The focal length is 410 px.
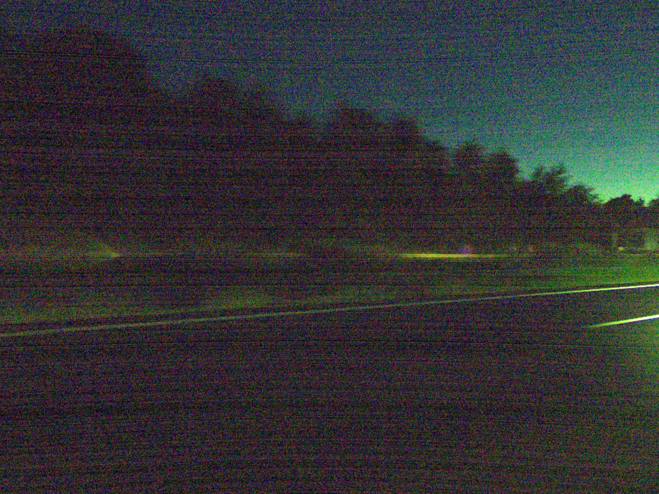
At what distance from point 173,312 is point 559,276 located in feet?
52.5

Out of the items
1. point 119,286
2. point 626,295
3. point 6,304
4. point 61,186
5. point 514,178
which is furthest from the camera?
point 514,178

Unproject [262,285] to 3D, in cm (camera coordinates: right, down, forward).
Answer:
(-171, 95, 1028)

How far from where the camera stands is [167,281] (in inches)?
381

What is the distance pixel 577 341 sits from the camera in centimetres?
669

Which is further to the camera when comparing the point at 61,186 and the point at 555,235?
the point at 555,235

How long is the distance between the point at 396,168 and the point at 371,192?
3469 mm

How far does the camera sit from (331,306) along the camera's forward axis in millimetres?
9888

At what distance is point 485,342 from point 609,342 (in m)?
2.12

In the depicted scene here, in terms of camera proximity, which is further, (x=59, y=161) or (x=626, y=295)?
(x=59, y=161)

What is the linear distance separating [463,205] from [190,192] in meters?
32.3

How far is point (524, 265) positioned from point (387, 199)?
84.5ft

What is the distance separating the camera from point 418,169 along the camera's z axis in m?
47.0

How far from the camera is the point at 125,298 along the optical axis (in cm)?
850

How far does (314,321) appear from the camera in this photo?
7.93 m

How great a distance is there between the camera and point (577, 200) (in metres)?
69.5

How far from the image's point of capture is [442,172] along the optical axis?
1993 inches

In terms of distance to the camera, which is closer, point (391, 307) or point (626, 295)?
point (391, 307)

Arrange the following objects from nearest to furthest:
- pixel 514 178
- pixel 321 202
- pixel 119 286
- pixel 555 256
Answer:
pixel 119 286 < pixel 555 256 < pixel 321 202 < pixel 514 178

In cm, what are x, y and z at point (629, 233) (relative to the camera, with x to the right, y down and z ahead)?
(5499, -241, 7558)

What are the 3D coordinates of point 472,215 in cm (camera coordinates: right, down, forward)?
(1749, -373, 5017)

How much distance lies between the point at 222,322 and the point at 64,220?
86.5 feet

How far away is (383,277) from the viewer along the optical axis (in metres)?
13.1
